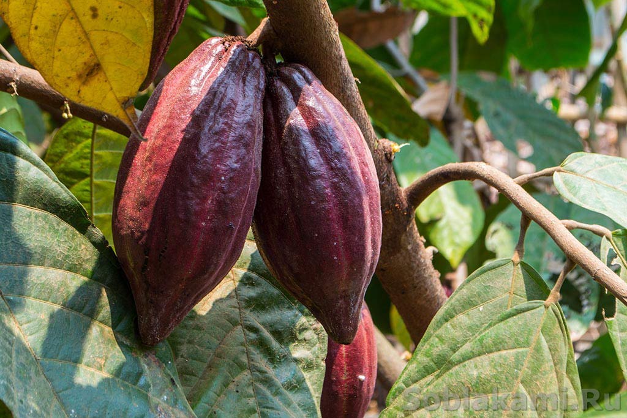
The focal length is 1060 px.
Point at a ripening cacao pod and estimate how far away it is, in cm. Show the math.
Location: (190, 183)
Endpoints: (148, 343), (228, 40)
Size in pixels = √((228 - 148)² + (343 - 40)²) = 313 px
Physical size ≈ 17.0 cm
Distance = focal length × physical size / size in pixels = 1060 × 17.0 / 313 = 57.6 cm
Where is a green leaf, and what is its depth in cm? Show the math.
Location: (490, 342)
Endpoints: (389, 395), (559, 310)
Size in pixels = √((559 - 389)² + (395 - 310)²) = 190 px
Physical size ≈ 11.6 cm
Distance = focal length × physical size / size in pixels = 1060 × 11.6 / 190 = 64.7 cm
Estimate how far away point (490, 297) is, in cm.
67.9
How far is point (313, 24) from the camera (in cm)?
62.7
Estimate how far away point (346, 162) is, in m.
0.60
